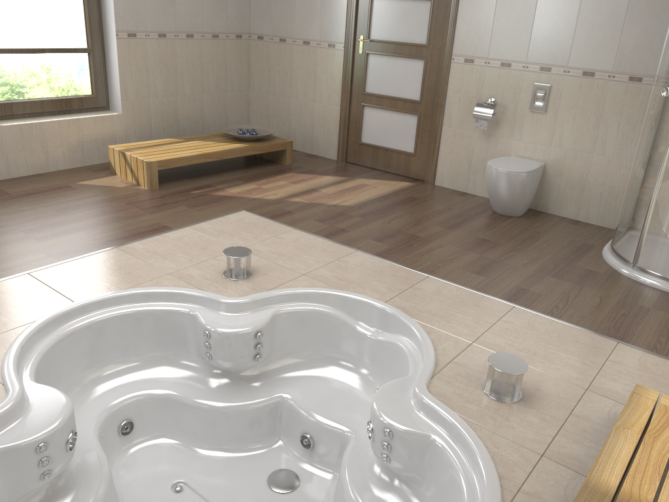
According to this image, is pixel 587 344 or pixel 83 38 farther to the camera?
pixel 83 38

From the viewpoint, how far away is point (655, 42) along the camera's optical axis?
3.72 meters

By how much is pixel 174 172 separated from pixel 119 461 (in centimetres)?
274

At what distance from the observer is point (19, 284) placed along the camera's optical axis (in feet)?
9.31

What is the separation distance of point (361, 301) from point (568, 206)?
88.7 inches

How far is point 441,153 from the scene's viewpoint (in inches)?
192

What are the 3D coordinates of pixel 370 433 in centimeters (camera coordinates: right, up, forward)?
(14, -70, 222)

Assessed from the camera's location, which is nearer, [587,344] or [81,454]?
[81,454]

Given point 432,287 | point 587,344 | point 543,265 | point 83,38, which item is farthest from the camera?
point 83,38

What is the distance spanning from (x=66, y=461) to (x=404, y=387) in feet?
4.22

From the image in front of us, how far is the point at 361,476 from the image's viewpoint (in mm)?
2337

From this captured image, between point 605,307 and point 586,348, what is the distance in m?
0.50

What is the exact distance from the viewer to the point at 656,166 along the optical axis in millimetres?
3208

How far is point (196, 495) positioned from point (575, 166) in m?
3.37

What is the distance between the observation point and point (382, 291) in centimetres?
301

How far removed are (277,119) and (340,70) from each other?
94 cm

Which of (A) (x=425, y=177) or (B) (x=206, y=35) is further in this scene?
(B) (x=206, y=35)

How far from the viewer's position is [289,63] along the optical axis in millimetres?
5638

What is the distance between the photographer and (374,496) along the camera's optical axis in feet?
7.35

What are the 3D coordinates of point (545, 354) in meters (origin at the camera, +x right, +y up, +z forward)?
(0.93, -0.45, 2.54)

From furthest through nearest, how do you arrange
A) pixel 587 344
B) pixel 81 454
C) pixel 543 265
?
1. pixel 543 265
2. pixel 587 344
3. pixel 81 454

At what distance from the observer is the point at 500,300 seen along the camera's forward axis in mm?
2997

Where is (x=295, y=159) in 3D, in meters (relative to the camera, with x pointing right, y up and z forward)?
(-0.37, 0.88, 5.54)
